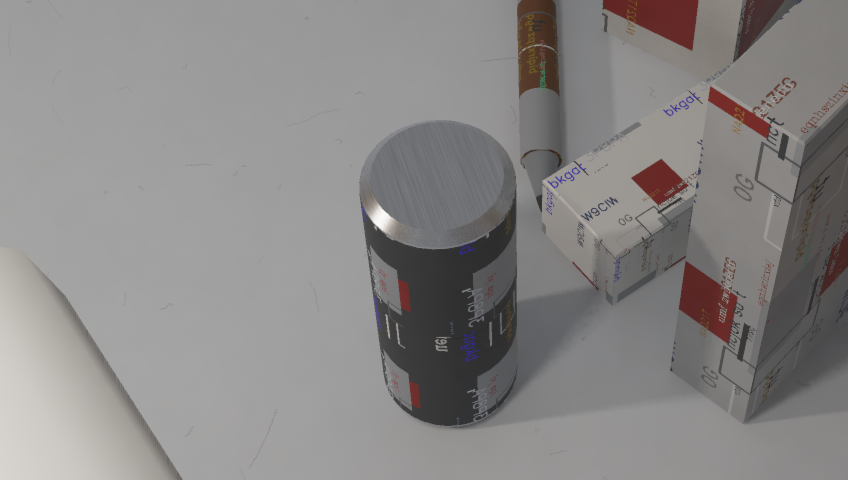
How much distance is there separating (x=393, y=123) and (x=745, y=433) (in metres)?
0.21

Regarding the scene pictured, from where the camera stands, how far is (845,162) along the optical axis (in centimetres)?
57.5

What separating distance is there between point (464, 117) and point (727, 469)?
0.20 meters

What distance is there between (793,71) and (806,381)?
0.18 meters

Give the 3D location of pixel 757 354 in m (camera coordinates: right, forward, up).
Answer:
(0.121, 0.635, -0.041)

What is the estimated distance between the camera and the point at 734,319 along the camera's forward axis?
630 millimetres

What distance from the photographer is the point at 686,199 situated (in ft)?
2.28

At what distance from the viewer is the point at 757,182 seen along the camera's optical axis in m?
0.56

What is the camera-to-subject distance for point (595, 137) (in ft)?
2.49

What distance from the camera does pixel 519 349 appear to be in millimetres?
703

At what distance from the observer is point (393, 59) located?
0.79 m

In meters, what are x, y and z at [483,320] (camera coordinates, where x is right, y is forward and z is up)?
(0.021, 0.622, -0.029)

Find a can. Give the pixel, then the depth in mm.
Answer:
[443, 269], 587 mm

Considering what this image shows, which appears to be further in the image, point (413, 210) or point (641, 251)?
point (641, 251)

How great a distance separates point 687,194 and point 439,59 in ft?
0.49

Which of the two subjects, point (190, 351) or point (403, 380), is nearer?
point (403, 380)

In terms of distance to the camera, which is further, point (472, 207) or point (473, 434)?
point (473, 434)

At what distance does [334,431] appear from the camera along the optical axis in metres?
0.69
